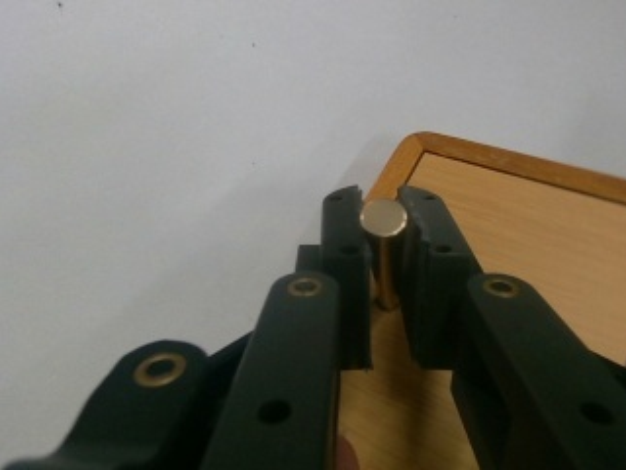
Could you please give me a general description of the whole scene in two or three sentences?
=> A dark gripper reaches in from the bottom of the photo, with its two jaws on either side of a small metallic cylinder. Below and to the right is a light brown wood-look panel with a darker rim. The rest of the background is a plain whitish-grey surface with a few tiny dark specks.
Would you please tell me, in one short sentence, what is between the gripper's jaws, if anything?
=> A small brass-coloured cylindrical pin is between the jaws.
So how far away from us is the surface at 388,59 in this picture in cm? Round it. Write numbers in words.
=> eighteen centimetres
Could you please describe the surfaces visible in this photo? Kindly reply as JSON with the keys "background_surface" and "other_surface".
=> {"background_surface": "plain, whitish-grey", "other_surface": "light brown wood-look panel with a darker raised rim and a rounded corner"}
